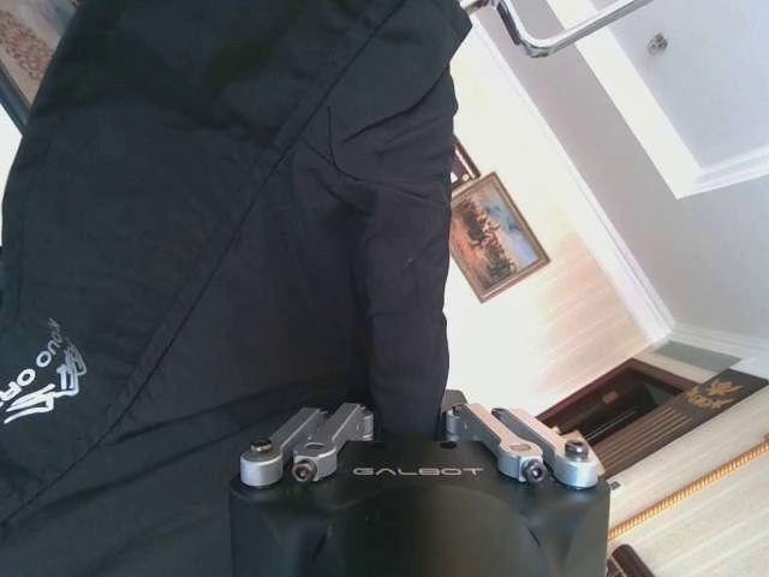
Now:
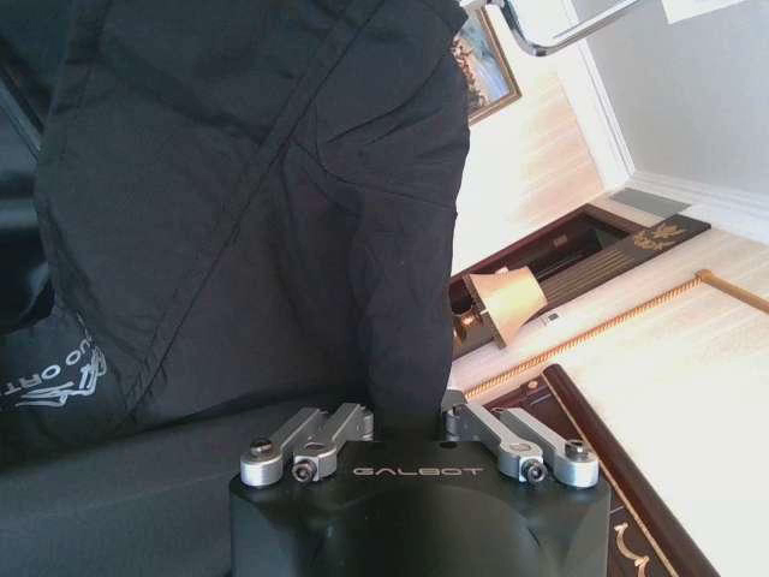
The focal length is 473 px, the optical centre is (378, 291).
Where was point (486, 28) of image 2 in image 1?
[509, 206]
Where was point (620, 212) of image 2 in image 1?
[668, 366]
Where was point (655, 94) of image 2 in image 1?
[679, 255]
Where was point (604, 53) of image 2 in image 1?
[623, 221]
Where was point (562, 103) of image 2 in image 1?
[591, 265]
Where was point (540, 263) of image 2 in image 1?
[592, 422]
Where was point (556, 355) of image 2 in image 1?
[625, 532]
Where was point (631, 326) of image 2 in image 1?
[704, 498]
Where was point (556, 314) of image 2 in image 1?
[618, 482]
